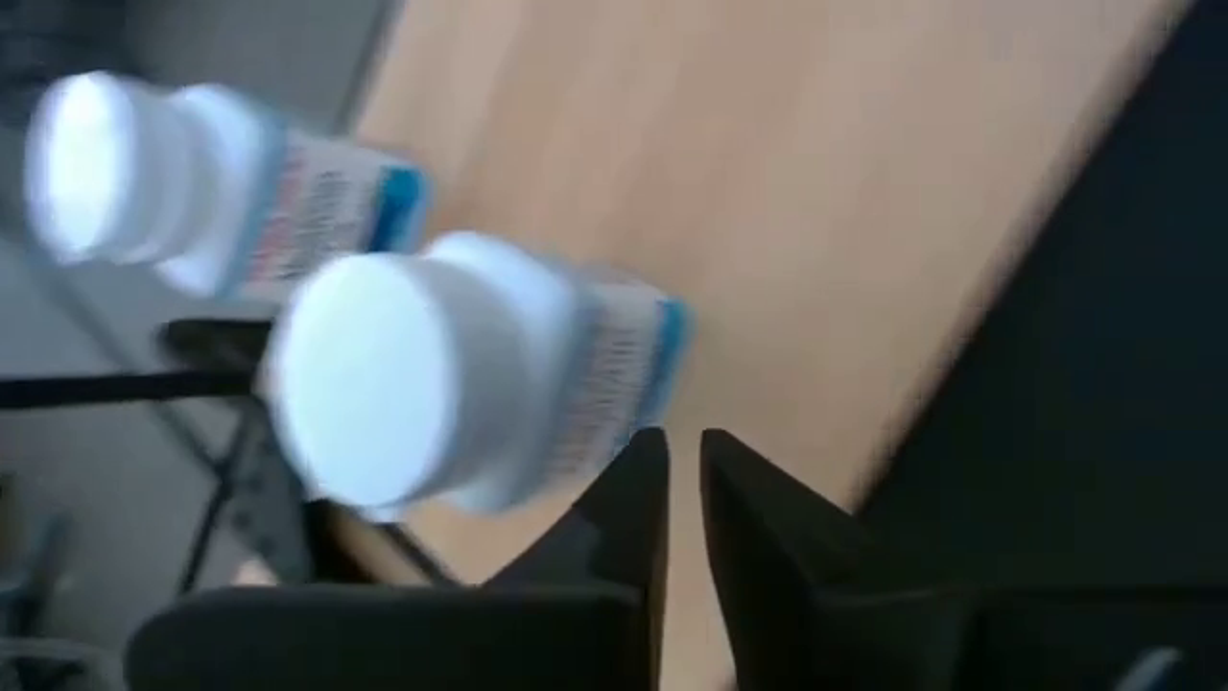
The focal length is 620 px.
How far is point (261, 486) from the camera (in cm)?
27.8
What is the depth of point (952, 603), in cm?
3.5
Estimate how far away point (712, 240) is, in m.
0.152
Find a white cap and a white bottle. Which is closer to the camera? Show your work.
White cap: pixel (394, 352), depth: about 9.4 cm
White bottle: pixel (181, 185), depth: about 13.6 cm
Compare the depths: 9.4 < 13.6
Closer: white cap
